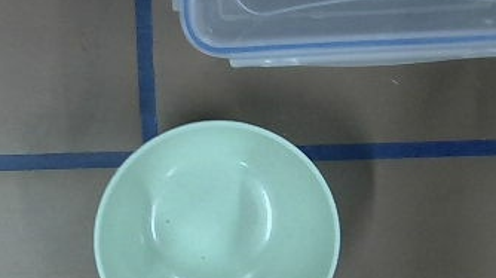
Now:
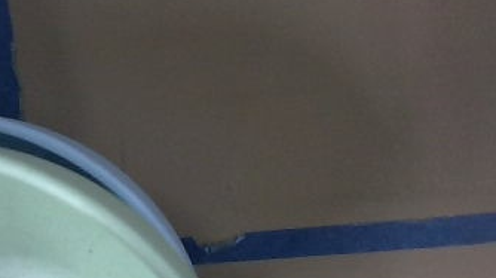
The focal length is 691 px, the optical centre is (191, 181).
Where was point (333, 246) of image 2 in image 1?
out of view
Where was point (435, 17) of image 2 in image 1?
out of view
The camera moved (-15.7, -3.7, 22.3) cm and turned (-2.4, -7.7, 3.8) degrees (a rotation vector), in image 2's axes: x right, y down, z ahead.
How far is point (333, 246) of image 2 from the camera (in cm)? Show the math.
Match in image 1: out of view, so can't triangulate
Depth by eye ≈ 21.9 cm
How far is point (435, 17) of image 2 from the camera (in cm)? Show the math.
Match in image 1: out of view, so can't triangulate
Depth by eye ≈ 19.9 cm
